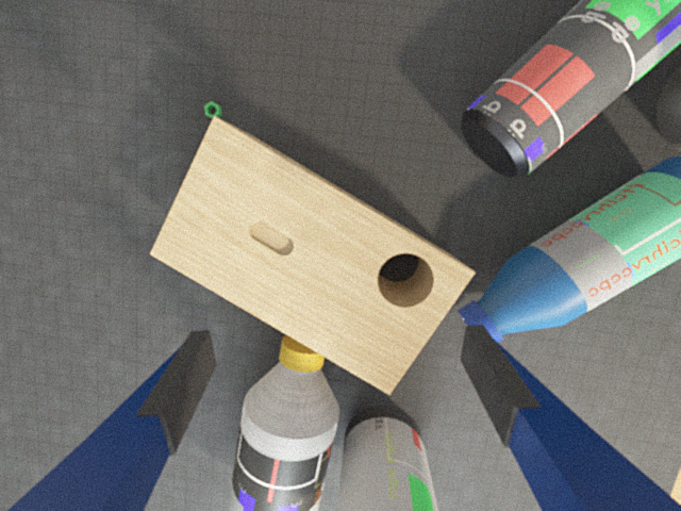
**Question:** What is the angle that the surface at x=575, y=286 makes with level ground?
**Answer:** 5 degrees

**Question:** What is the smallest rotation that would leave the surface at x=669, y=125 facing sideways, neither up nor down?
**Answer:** 7 degrees

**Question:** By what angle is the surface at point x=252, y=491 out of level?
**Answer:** 20 degrees

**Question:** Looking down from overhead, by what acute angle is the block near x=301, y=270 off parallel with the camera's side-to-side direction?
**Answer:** 30 degrees

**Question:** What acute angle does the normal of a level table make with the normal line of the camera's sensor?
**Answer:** 11 degrees

